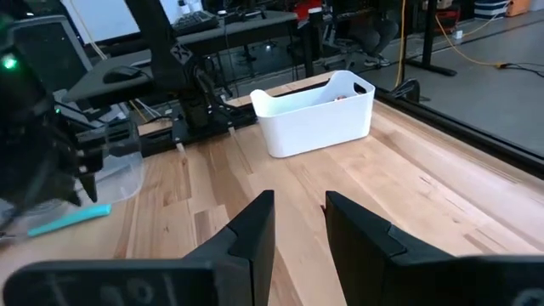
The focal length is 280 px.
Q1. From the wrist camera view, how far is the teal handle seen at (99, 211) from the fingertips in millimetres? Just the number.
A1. 409

